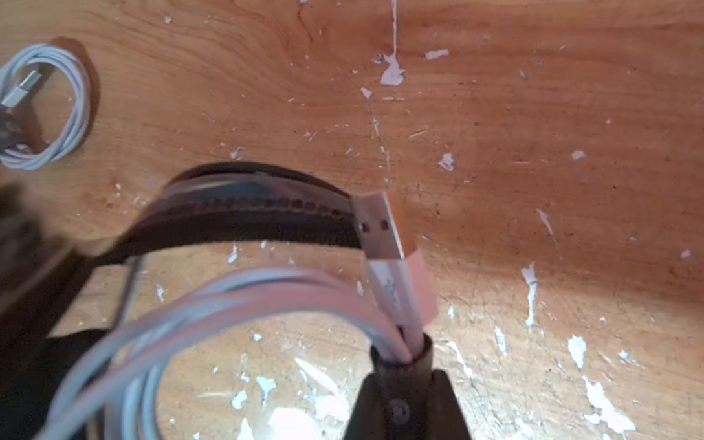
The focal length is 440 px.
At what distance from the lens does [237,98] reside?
214mm

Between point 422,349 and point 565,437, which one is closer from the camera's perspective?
point 422,349

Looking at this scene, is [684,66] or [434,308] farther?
[684,66]

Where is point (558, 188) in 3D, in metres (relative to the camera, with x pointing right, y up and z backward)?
(0.079, 0.011, -0.157)

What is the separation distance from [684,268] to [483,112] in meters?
0.088

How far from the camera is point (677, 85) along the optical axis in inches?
5.44

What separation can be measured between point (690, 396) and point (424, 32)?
0.158 meters

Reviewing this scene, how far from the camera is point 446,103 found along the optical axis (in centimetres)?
17.2

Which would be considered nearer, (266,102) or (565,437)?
(565,437)

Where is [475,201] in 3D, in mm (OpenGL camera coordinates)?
(50, 7, -170)

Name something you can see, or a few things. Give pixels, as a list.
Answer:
- coiled white cable (271, 285)

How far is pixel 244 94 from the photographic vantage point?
21.2 centimetres

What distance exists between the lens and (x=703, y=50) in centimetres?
13.4

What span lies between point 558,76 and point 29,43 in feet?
0.975

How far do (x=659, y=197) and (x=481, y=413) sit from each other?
100 mm

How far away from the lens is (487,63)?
0.541 feet

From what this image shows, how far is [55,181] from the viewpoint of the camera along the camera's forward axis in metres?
0.263

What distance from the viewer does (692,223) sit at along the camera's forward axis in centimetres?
14.0
